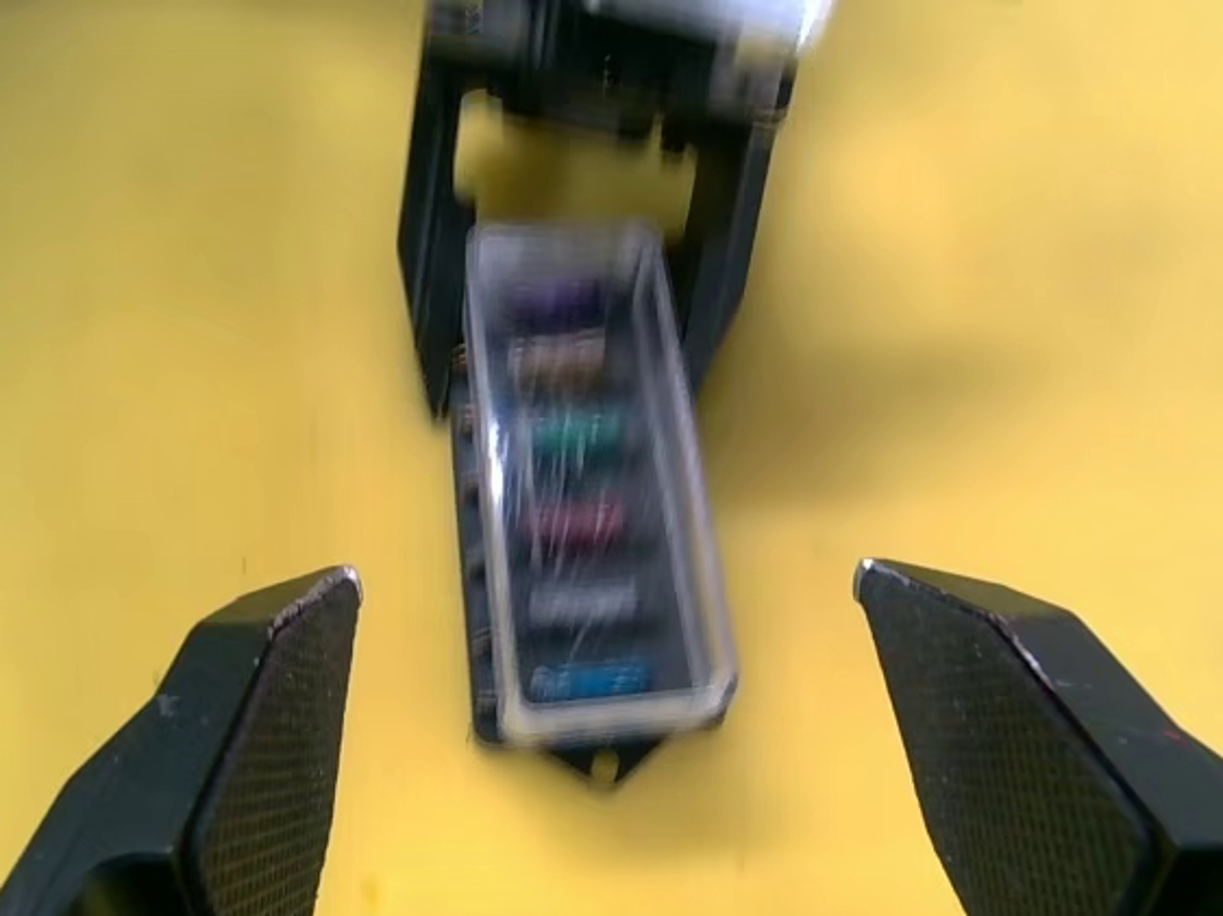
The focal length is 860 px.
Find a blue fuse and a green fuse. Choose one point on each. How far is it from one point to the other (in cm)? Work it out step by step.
Blue fuse: at (619, 675), depth ≈ 15.6 cm
Green fuse: at (575, 434), depth ≈ 17.3 cm
Gap in the image plane ≈ 4.6 cm
Depth gap = 17.3 - 15.6 = 1.7 cm
Distance = sqrt(gap in the image plane^2 + depth gap^2) = sqrt(4.6^2 + 1.7^2) = 4.9 cm
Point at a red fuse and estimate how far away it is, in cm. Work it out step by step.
Pixel: (582, 523)
Edges: (527, 526), (625, 522)
Span in the image = sqrt((625 - 527)^2 + (526 - 522)^2) = 98 px
True span ≈ 1.9 cm
Depth = focal length * true span / span in the image = 860 * 1.9 / 98 = 16.7 cm
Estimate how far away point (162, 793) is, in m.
0.061
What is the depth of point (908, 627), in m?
0.093
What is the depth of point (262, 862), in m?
0.069
